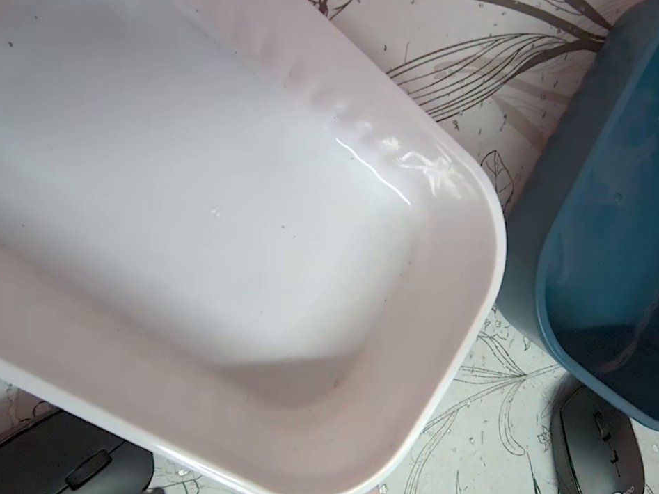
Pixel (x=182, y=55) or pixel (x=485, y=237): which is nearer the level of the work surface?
pixel (x=182, y=55)
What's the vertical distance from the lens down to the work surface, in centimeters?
25.4
